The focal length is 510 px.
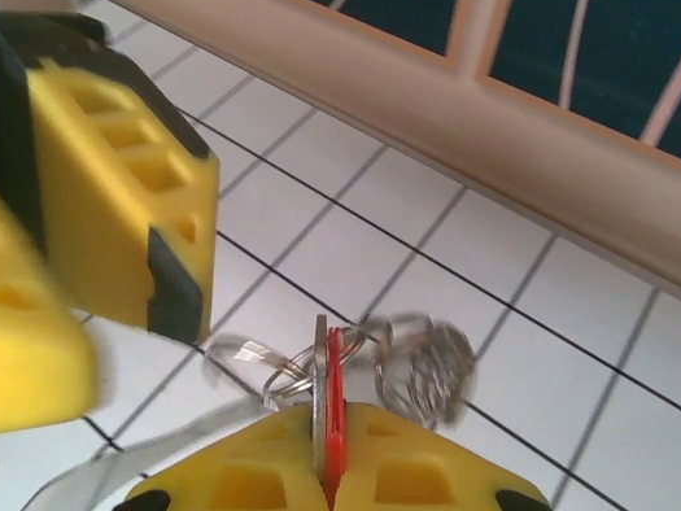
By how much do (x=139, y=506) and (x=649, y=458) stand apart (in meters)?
0.452

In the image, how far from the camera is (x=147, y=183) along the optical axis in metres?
0.098

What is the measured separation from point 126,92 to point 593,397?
437mm

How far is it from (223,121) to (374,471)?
572 millimetres

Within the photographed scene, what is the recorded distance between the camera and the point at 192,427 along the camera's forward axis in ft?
1.348

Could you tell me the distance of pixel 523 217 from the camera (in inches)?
20.59

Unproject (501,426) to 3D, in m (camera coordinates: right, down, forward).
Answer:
(0.129, 0.137, 0.418)

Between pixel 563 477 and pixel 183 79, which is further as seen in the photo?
pixel 183 79

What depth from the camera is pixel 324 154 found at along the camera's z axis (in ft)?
1.854

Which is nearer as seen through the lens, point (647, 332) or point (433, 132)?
point (647, 332)

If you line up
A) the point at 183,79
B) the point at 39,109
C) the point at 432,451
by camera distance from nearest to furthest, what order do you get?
the point at 432,451
the point at 39,109
the point at 183,79

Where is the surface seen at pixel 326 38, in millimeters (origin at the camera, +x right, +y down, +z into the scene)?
(-16, -236, 551)

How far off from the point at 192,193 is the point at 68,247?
0.118ft

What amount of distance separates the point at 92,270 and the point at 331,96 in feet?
1.765

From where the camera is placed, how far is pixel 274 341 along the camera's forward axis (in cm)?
45.1

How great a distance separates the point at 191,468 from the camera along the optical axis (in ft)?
0.223

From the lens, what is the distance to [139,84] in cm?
11.3

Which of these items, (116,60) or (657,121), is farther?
(657,121)

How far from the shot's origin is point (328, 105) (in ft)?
1.993

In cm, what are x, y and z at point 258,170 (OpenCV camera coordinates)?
(-8.9, -9.2, 55.3)

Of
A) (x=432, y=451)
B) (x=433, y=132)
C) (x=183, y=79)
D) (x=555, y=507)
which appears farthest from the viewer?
(x=183, y=79)

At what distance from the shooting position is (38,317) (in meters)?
0.066

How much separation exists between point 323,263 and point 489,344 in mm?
167
